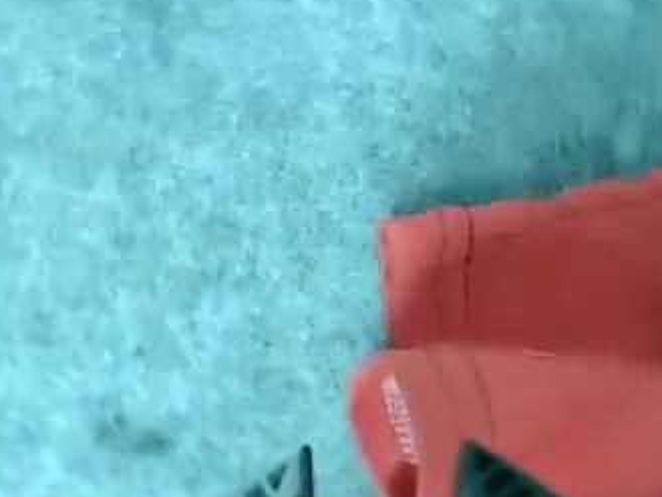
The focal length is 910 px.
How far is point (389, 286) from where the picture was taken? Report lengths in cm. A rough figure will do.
20 cm.

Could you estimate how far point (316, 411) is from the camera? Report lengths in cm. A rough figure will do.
21 cm.

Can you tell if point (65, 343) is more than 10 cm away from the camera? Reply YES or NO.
YES.

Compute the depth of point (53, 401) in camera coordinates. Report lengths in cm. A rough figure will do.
22 cm.

